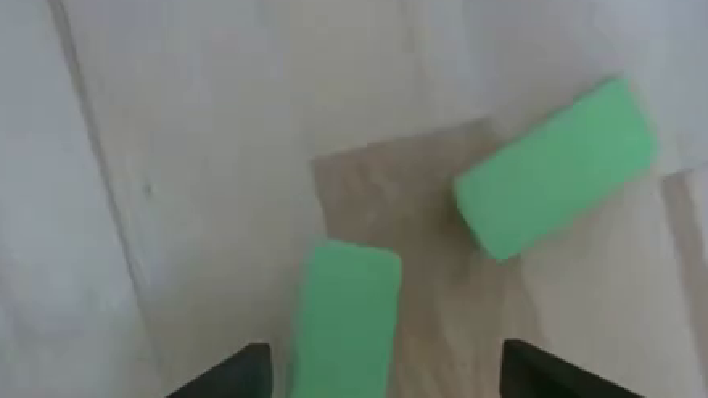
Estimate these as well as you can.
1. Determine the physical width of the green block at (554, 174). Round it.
The breadth of the green block at (554, 174) is about 2 cm.
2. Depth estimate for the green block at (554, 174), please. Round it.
The z-distance from the camera to the green block at (554, 174) is 12 cm.
